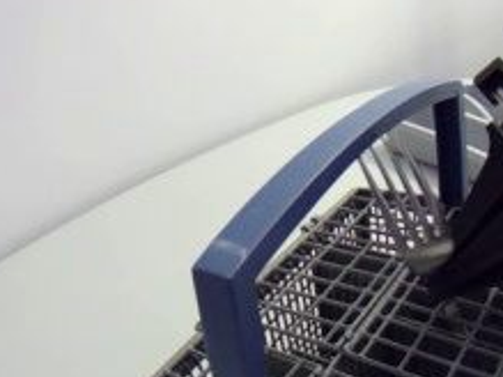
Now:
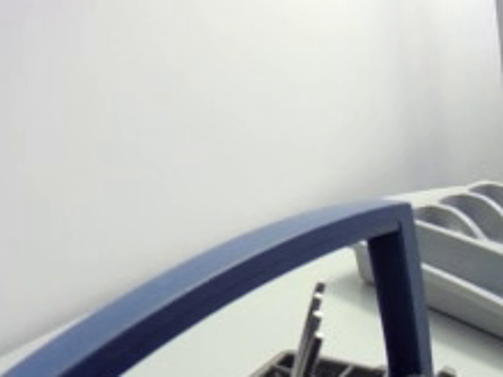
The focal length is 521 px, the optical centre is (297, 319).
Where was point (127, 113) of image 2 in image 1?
[177, 7]
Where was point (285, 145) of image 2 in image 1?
[312, 37]
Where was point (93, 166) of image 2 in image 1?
[146, 53]
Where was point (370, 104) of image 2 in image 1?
[387, 2]
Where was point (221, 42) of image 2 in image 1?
out of view
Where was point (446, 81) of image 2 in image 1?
out of view
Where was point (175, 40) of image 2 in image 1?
out of view
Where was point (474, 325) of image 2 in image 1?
hidden
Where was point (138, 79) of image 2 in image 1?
out of view
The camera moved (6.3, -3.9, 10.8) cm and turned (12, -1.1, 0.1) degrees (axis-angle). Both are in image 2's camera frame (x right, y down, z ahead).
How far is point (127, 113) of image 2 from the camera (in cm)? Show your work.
Match in image 1: (177, 7)
Lens distortion: too large to triangulate
Depth by eye ≈ 63.0 cm
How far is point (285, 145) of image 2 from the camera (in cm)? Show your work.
Match in image 1: (312, 37)
Lens distortion: too large to triangulate
Depth by eye ≈ 81.5 cm
